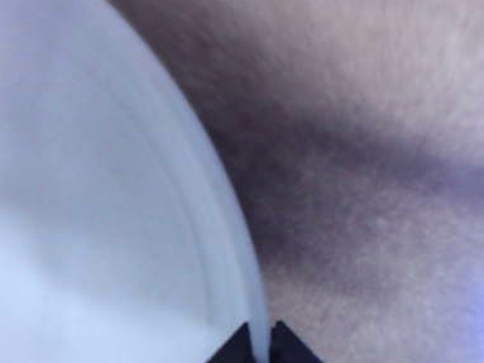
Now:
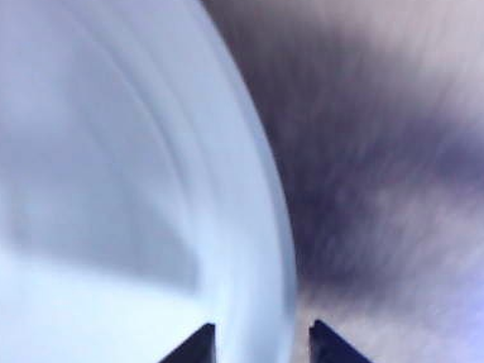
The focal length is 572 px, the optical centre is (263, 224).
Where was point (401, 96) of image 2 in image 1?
[391, 137]
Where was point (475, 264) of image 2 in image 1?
[461, 273]
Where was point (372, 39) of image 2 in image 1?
[366, 95]
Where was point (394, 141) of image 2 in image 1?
[388, 172]
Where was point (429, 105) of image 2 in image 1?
[413, 143]
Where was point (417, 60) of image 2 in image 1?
[401, 109]
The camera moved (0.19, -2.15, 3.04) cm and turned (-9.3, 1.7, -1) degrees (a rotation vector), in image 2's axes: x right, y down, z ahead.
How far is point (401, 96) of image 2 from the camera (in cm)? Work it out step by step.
In image 1: (391, 137)
Lens distortion: small
Without the rotation = (391, 137) rotated by (9.3, -1.7, 1) degrees = (380, 42)
Disparity in y = 42 - 96 = -54 px
Pixels from centre = 42 - 224 = -182 px
Depth = (focal length · move down - pixels from centre · move ahead) / disparity = (572 · (-2.15) - (-182) · 3.04) / (-54) = (-1229.8 - (-553.28)) / (-54) = -676.52 / (-54) = 12.5 cm
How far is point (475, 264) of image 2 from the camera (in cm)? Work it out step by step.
In image 1: (461, 273)
Lens distortion: small
Without the rotation = (461, 273) rotated by (9.3, -1.7, 1) degrees = (442, 183)
Disparity in y = 183 - 264 = -81 px
Pixels from centre = 183 - 224 = -41 px
Depth = (focal length · move down - pixels from centre · move ahead) / disparity = (572 · (-2.15) - (-41) · 3.04) / (-81) = (-1229.8 - (-124.64)) / (-81) = -1105.16 / (-81) = 13.6 cm
